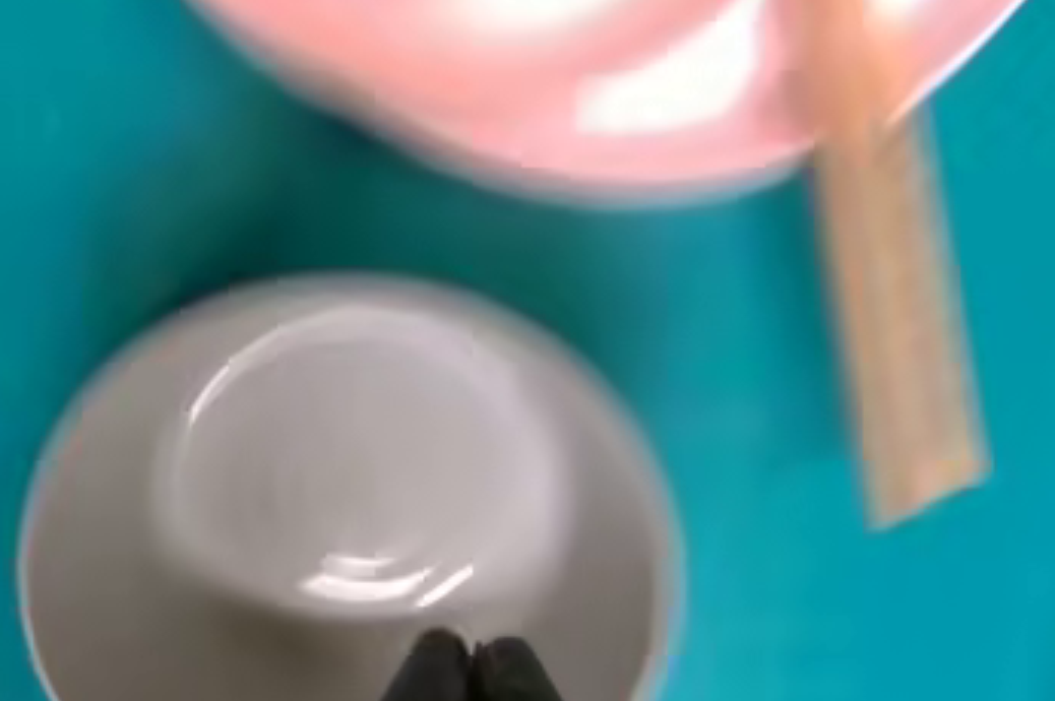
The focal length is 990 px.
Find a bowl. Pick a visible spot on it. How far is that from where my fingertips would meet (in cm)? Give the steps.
Where the fingertips would meet: pixel (466, 680), depth ≈ 9.5 cm
Bowl: pixel (333, 540), depth ≈ 22.3 cm
Ahead = object depth − fingertip depth = 22.3 − 9.5 = 12.8 cm
Right of the fingertips ≈ -3.1 cm
Down from the fingertips ≈ 1.4 cm
Total distance = √(ahead² + right² + down²) = √(12.8² + (-3.1)² + 1.4²) = 13.2 cm
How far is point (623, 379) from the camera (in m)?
0.221
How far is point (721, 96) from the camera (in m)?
0.193
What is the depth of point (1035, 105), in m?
0.212
